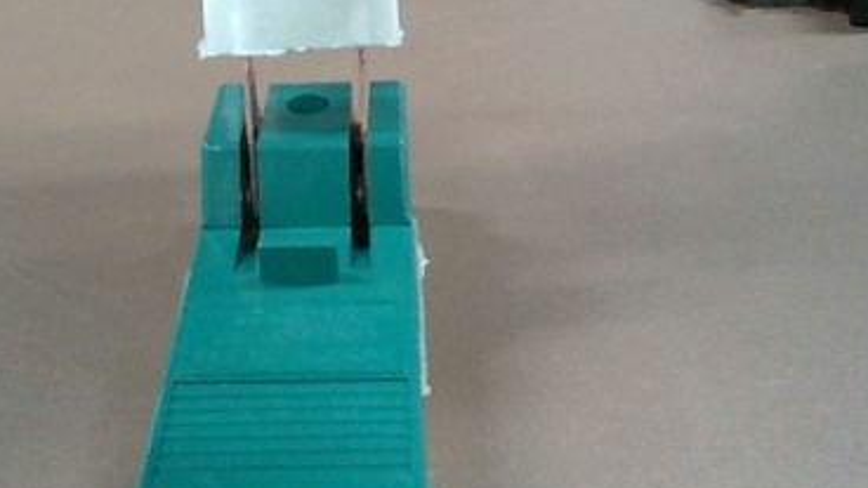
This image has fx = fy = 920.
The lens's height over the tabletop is one hundred forty millimetres.
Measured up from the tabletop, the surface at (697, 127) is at zero millimetres.
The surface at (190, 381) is thirty-two millimetres above the tabletop.
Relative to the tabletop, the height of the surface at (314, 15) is sixty-five millimetres.
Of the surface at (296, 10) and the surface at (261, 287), the surface at (296, 10) is higher.
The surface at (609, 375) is zero millimetres above the tabletop.
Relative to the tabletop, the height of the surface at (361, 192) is thirty-seven millimetres.
